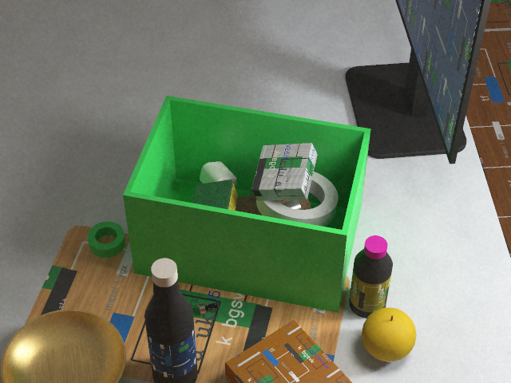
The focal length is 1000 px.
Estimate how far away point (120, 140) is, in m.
1.630
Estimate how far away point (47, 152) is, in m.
1.610
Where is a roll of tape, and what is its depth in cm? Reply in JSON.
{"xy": [107, 247], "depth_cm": 145.4}
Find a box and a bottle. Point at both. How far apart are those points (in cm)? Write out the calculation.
Box: pixel (284, 171), depth ≈ 137.8 cm
Bottle: pixel (370, 278), depth ≈ 132.7 cm
Difference in the image plane ≈ 18.2 cm
Depth difference = 137.8 - 132.7 = 5.1 cm
Distance = √(difference in the image plane² + depth difference²) = √(18.2² + 5.1²) = 18.9 cm
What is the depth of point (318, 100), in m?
1.696
